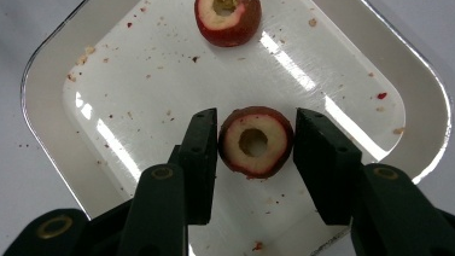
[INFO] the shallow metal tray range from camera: 5.4in
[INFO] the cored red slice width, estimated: 1.0in
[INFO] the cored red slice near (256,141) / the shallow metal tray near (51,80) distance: 4.7in
